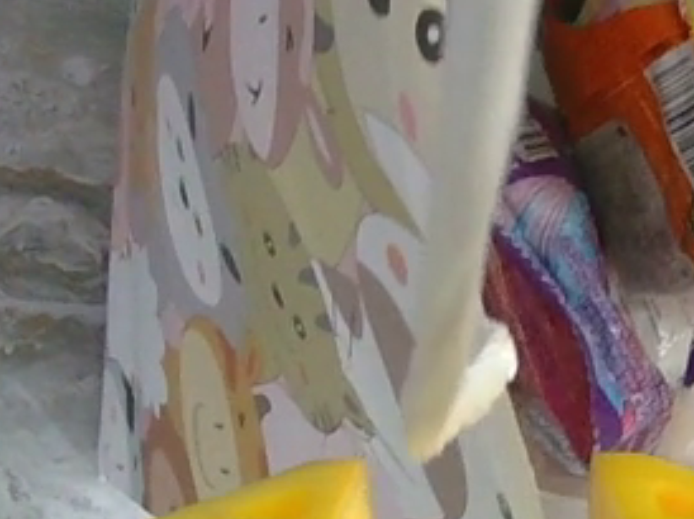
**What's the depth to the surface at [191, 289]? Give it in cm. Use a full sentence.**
The camera's distance to the surface at [191, 289] comes out to 22.6 cm.

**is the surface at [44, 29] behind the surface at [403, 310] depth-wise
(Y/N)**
Y.

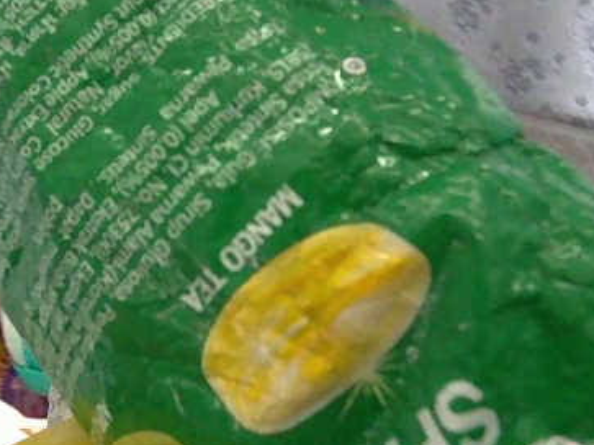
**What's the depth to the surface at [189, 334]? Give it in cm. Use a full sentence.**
The camera's distance to the surface at [189, 334] comes out to 6.0 cm.

